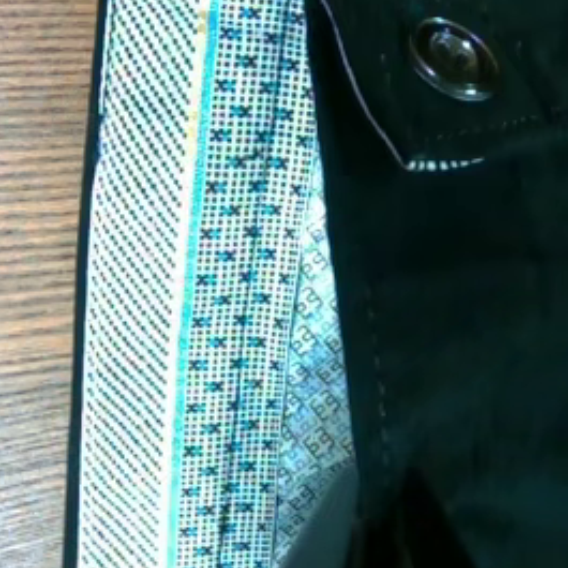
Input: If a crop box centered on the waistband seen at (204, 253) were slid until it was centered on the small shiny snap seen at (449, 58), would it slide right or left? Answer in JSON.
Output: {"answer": "right"}
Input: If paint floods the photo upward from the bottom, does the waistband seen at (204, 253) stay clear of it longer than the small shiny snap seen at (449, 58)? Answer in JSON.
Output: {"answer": "no"}
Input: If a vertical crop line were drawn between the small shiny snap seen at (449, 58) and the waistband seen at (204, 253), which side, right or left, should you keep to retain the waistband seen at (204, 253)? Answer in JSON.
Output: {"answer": "left"}
